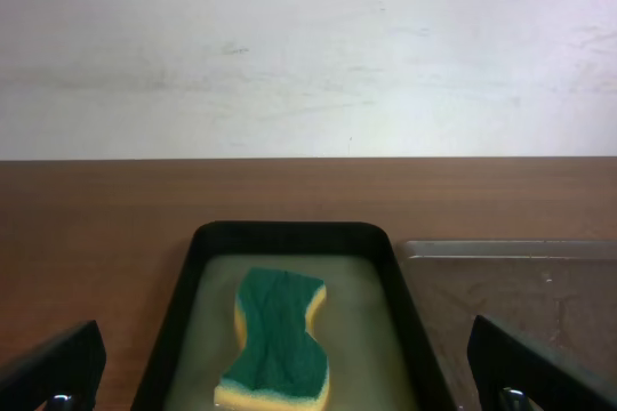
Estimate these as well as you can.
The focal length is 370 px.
end effector approach distance the sponge at [273, 380]: 0.091 m
gripper-frame vertical shift to the sponge at [273, 380]: 0.131 m down
the sponge at [273, 380] L-R distance from jaws: 0.009 m left
